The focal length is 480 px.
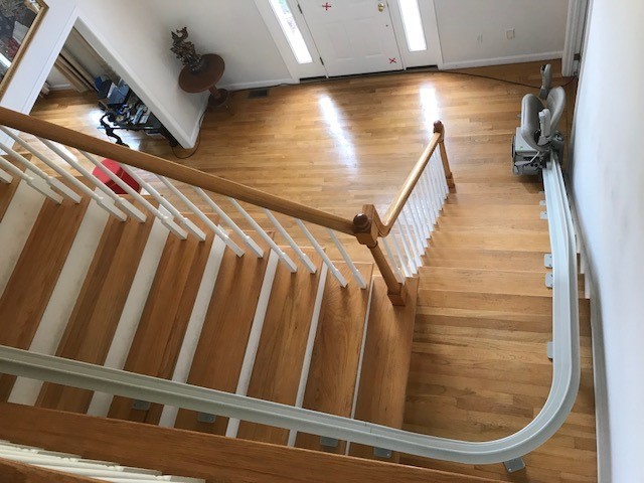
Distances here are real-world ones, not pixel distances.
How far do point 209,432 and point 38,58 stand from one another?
3.15m

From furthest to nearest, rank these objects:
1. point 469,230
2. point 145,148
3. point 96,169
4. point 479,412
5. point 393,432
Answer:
point 145,148, point 96,169, point 469,230, point 479,412, point 393,432

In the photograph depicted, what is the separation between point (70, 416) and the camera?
1504 millimetres

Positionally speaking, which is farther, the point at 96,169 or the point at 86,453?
the point at 96,169

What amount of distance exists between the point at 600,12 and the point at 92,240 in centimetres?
305

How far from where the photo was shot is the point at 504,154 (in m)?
4.24

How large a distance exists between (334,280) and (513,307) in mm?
1033

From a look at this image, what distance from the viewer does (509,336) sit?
262 centimetres

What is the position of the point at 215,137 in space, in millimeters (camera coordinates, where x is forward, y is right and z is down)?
(5430, -1206, -1183)

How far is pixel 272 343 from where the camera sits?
244 cm

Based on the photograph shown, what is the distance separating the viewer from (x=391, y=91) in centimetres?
508

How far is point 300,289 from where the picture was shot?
251cm

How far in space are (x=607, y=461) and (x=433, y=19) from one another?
13.0 ft

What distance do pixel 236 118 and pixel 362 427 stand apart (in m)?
4.42

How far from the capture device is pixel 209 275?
253cm

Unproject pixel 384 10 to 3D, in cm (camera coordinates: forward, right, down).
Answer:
(459, 60, -222)

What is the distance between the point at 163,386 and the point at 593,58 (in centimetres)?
297

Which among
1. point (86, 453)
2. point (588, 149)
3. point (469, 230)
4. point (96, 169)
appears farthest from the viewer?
point (96, 169)

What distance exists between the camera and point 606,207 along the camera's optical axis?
2.33 metres

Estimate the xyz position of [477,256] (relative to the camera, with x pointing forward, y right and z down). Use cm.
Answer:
(319, 104, 10)

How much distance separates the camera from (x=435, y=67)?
199 inches

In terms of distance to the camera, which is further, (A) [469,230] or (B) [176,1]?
(B) [176,1]
